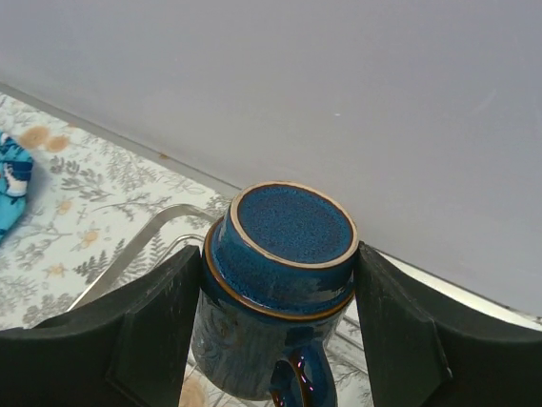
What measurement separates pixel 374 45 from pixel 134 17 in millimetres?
198

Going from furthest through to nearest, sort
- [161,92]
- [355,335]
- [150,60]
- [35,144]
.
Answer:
1. [35,144]
2. [161,92]
3. [150,60]
4. [355,335]

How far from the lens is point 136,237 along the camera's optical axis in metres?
0.382

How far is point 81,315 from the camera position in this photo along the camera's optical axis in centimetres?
8.1

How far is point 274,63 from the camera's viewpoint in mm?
258

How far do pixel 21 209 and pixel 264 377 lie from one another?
1.221 ft

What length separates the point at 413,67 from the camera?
207 mm

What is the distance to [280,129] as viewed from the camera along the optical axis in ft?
1.024

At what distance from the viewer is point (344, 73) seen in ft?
0.769

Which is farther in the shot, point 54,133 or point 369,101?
point 54,133

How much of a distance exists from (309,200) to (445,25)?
11.7 cm

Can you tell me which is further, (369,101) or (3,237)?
(3,237)

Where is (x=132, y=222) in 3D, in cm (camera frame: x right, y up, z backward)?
(-14.4, -2.0, -39.3)

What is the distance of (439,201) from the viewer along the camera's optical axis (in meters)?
0.279

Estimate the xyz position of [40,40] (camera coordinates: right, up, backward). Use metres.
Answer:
(-0.251, 0.178, -0.412)

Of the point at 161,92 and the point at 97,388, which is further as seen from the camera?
the point at 161,92

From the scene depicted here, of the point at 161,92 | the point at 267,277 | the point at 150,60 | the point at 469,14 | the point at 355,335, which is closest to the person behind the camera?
the point at 267,277

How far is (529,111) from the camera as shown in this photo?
0.192 m

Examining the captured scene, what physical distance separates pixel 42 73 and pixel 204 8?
13.20 inches

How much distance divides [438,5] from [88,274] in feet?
1.177

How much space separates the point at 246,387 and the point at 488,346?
0.382 ft

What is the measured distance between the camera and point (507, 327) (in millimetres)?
69

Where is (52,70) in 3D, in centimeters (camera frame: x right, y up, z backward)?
(-26.3, 16.1, -45.5)
